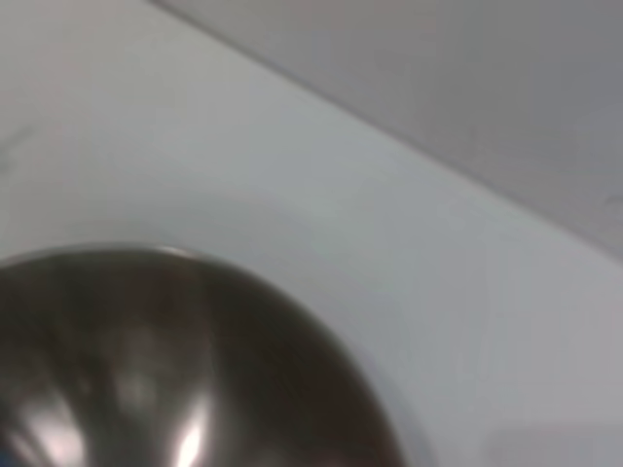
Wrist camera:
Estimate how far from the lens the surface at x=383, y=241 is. Looks like 35 centimetres.
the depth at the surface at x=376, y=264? Close to 34 centimetres.
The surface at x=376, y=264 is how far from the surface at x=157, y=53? About 22 centimetres.
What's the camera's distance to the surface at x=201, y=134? The depth is 38 centimetres.
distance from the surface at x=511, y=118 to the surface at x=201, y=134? They're about 19 centimetres apart.
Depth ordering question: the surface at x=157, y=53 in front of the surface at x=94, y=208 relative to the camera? No
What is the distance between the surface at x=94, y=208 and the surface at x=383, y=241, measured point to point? It comes to 17 centimetres.
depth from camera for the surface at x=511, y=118 Roughly 34 centimetres from the viewpoint.
